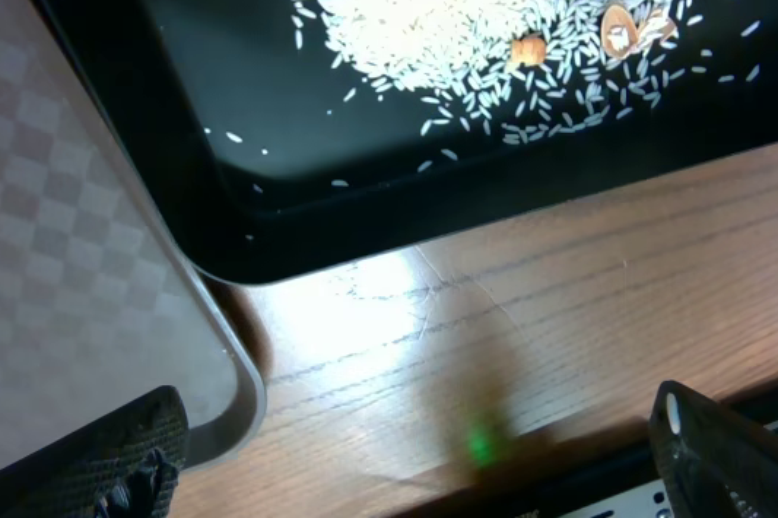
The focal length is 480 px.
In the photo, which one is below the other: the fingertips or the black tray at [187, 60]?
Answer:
In the photo, the fingertips are below the black tray at [187, 60].
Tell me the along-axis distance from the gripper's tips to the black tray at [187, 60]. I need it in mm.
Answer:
Approx. 106 millimetres.
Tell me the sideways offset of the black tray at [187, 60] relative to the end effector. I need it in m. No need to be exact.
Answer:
0.08 metres to the left or so.
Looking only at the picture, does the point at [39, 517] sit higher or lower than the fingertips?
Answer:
In the picture, the point at [39, 517] appears lower than the fingertips.
